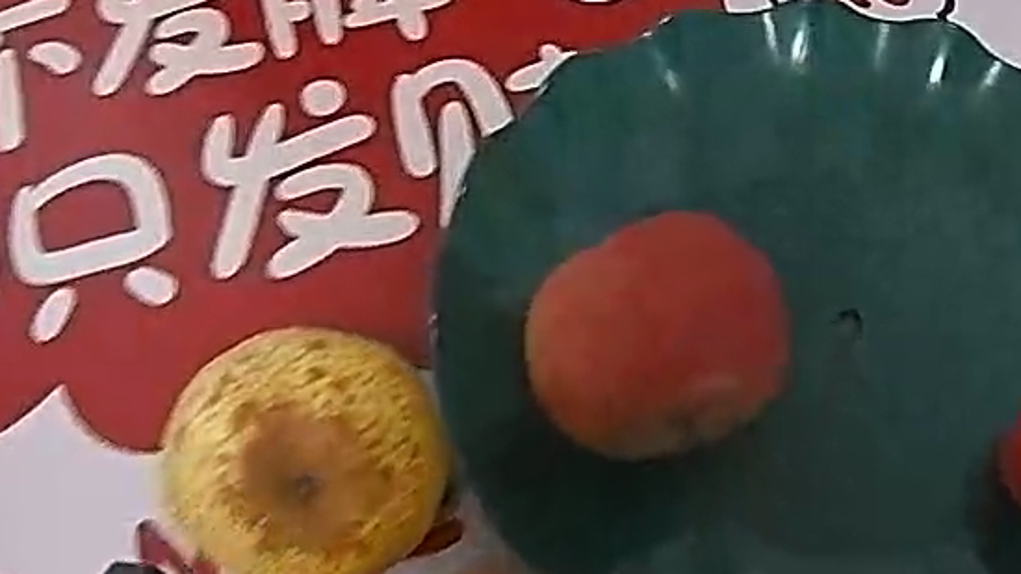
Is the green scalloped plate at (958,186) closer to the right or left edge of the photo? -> right
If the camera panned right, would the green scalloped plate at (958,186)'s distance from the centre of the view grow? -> no
